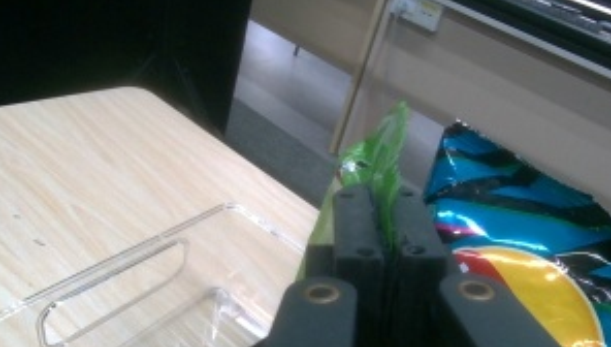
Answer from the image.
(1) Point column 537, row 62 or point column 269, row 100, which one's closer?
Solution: point column 537, row 62
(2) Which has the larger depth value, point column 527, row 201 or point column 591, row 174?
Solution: point column 591, row 174
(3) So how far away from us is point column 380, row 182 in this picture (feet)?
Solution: 0.4
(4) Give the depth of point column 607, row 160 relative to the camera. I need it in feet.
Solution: 4.0
